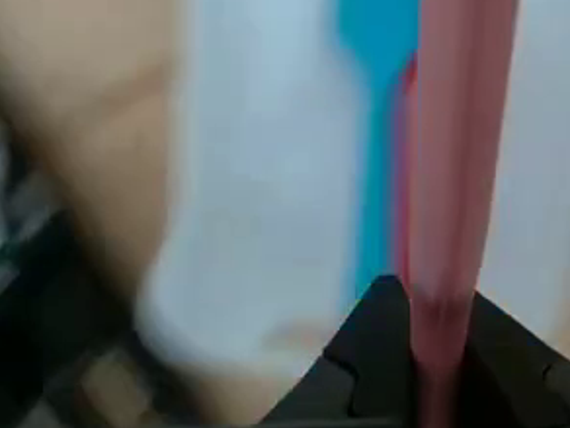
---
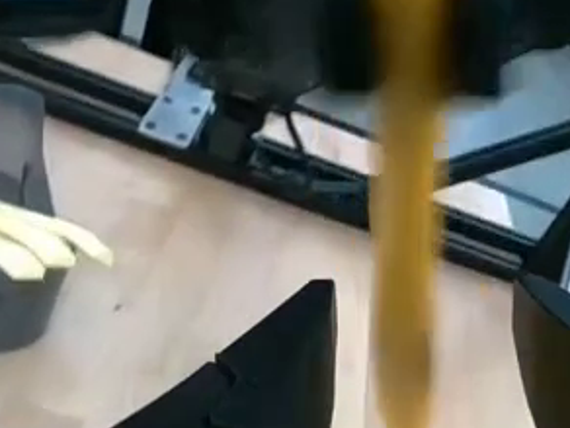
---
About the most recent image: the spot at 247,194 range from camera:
0.625 m.
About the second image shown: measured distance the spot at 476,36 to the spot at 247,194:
0.558 m.
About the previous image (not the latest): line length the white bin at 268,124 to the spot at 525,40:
0.105 m.
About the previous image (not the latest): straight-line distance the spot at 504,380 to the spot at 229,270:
0.202 m.
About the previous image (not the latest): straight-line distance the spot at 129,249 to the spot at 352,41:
0.124 m.
